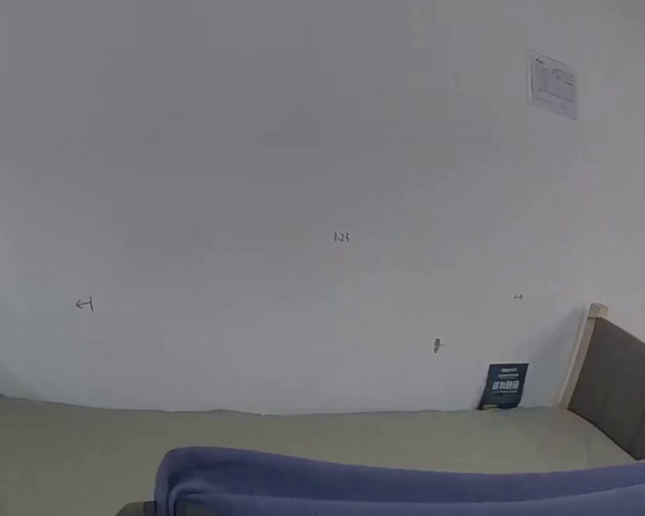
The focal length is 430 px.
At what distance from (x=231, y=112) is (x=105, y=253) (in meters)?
0.46

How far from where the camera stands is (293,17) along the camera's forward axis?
980 mm

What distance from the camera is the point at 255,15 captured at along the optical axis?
0.95m

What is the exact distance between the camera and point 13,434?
755 millimetres

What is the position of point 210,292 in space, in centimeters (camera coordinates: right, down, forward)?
(-27.6, 8.5, 105.6)

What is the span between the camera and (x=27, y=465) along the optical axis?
2.225 ft

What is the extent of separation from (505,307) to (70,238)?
125.2cm

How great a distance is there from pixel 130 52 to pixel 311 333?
0.84 m

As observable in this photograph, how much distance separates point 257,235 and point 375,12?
654 millimetres

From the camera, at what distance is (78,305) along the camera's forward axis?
0.97m

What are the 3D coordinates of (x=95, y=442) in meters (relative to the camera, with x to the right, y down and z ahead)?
(-0.494, 0.421, 0.823)

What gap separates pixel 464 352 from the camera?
130.0 centimetres

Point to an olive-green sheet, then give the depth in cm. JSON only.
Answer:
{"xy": [60, 491], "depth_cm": 64.3}

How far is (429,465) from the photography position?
3.198 ft

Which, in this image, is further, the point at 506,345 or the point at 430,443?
the point at 506,345

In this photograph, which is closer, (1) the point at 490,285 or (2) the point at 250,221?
(2) the point at 250,221

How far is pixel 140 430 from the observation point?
0.91m
